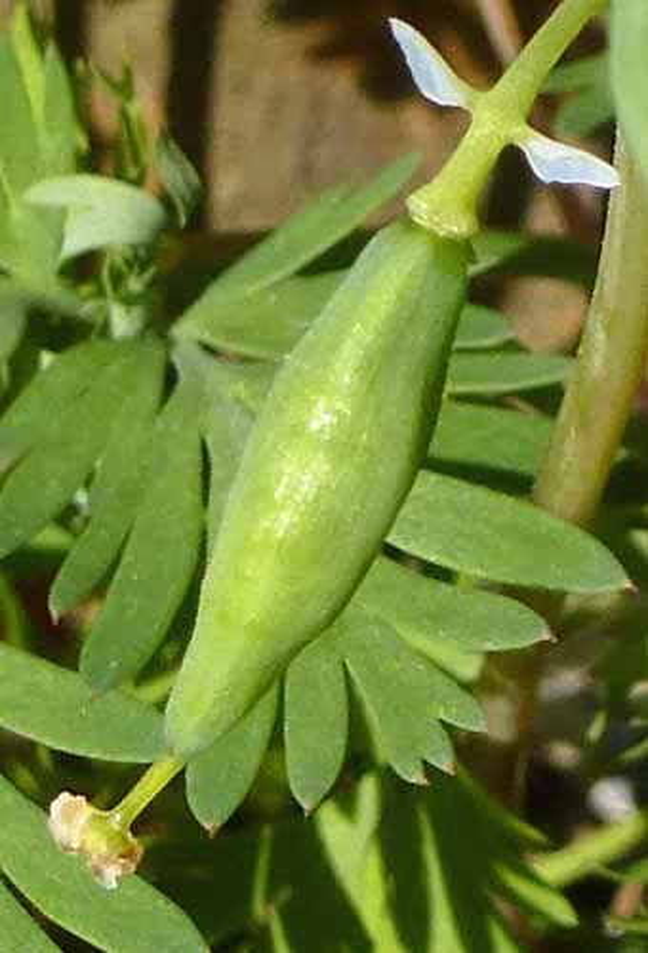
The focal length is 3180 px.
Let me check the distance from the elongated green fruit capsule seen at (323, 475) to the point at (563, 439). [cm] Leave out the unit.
1.6
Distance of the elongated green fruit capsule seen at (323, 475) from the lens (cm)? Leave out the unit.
6.8
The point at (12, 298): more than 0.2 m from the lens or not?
no
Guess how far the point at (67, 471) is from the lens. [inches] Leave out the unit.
3.5
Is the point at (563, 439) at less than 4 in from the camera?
yes
